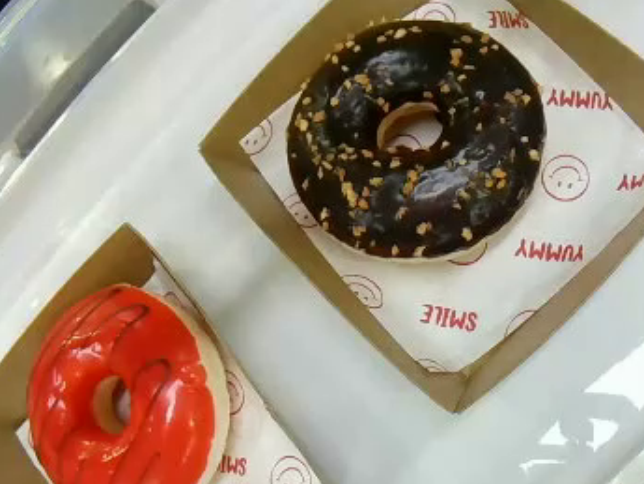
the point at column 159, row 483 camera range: 23.9 cm
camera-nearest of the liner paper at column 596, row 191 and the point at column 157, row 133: the liner paper at column 596, row 191
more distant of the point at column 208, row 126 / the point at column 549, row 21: the point at column 208, row 126
